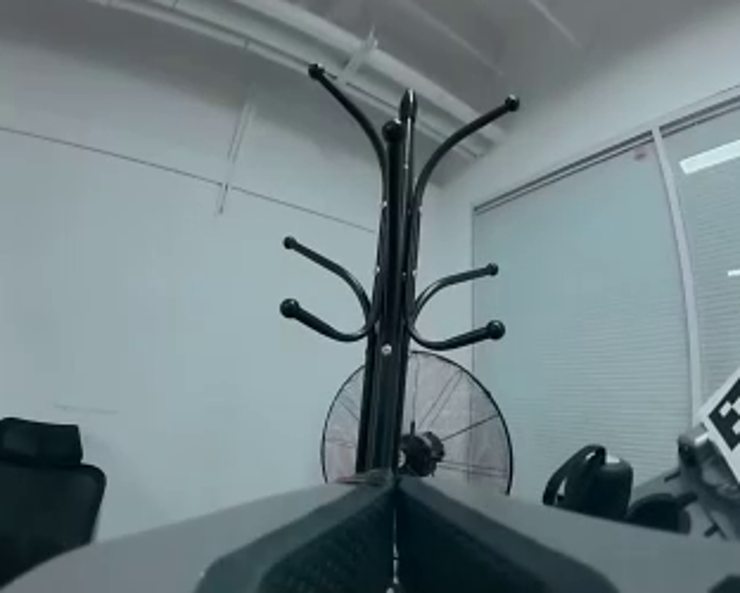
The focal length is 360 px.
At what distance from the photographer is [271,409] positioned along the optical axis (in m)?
1.535

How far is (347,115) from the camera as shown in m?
2.093

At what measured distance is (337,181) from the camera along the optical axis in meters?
1.969

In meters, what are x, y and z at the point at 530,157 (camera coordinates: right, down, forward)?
(0.856, -0.760, 1.758)

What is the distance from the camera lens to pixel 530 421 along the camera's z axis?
1.454 m

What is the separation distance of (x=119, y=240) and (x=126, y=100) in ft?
2.377

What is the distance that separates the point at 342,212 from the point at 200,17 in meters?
1.173

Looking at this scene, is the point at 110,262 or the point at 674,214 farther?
the point at 110,262

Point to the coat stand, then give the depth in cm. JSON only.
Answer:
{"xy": [399, 300], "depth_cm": 42.5}

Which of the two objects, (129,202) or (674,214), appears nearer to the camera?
(674,214)

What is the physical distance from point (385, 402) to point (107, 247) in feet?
4.868

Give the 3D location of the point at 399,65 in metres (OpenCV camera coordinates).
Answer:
(0.129, -1.099, 1.528)

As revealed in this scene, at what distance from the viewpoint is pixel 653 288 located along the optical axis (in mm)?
1124

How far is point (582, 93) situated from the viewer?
1540mm

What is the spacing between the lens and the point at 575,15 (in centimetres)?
163.6

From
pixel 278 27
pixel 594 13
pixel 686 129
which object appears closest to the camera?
pixel 686 129

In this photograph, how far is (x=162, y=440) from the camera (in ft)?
4.214

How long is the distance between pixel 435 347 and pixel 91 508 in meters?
1.349
